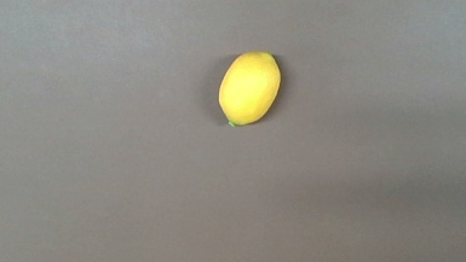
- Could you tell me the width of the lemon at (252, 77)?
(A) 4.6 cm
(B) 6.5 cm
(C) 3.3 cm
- (B) 6.5 cm
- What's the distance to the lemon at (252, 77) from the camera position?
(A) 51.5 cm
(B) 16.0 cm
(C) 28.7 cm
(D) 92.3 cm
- (A) 51.5 cm
